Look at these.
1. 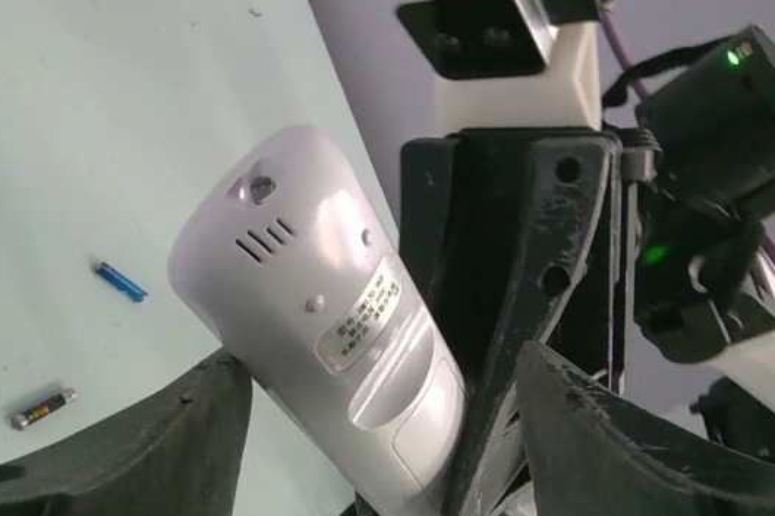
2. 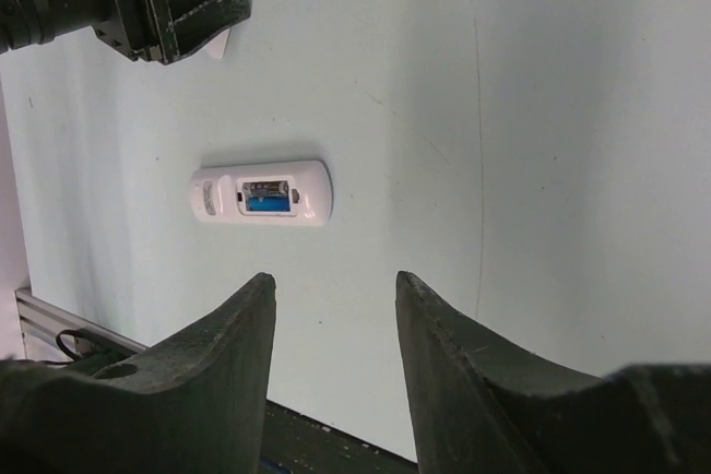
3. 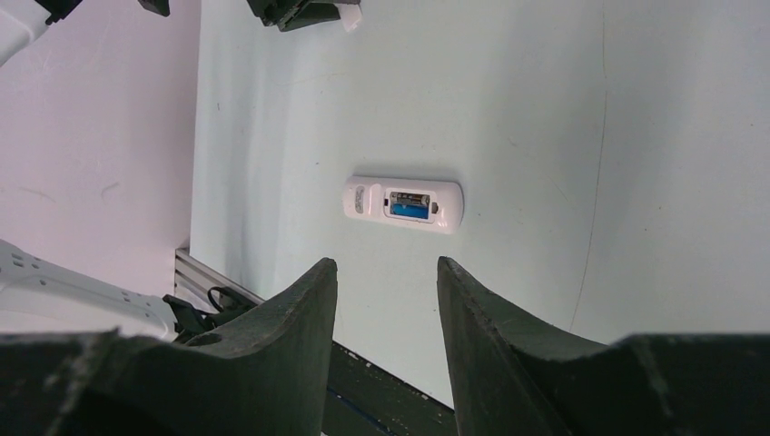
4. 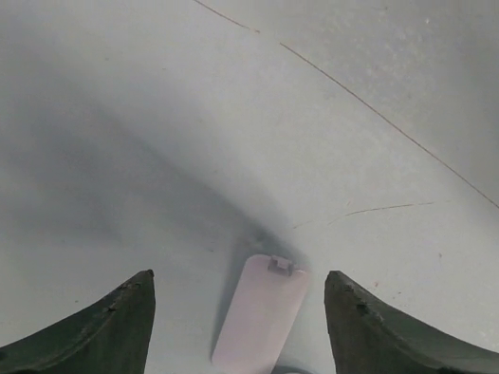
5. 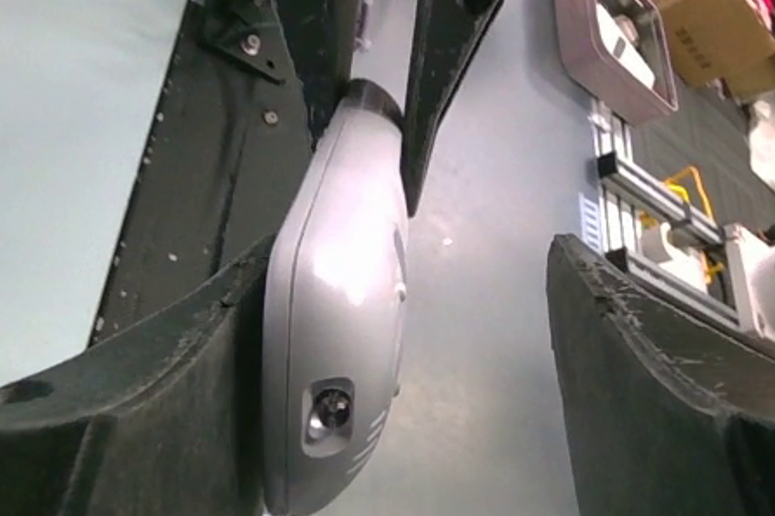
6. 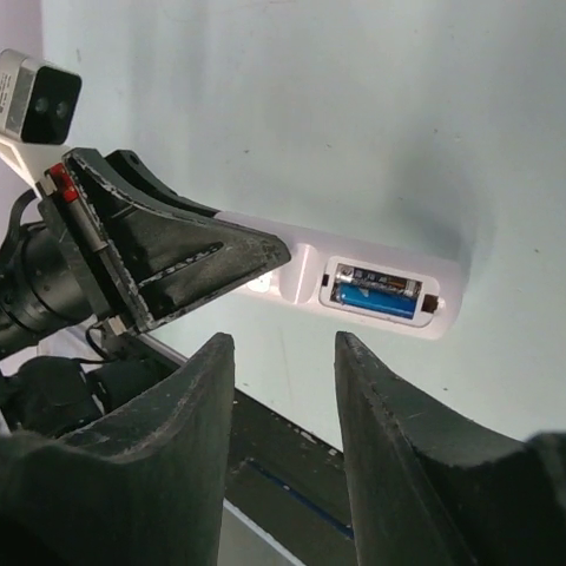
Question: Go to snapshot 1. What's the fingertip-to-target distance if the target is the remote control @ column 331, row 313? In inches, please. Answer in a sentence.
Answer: I estimate 1.0 inches.

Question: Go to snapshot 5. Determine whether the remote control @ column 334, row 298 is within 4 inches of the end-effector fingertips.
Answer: Yep

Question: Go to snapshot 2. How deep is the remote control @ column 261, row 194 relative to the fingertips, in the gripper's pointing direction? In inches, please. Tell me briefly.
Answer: Something like 5.9 inches.

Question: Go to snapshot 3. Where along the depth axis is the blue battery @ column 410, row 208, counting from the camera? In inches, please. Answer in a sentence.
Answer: Its depth is about 13.9 inches.

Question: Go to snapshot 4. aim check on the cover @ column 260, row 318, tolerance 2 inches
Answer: Yep

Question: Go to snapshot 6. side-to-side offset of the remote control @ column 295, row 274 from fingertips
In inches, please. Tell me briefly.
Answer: Probably 0.2 inches to the right.

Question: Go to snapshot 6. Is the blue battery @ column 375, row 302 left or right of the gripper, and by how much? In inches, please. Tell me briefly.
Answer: 1.8 inches to the right.

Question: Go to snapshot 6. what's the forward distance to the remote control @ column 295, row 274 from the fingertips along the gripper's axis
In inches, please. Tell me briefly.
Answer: Around 3.7 inches forward.

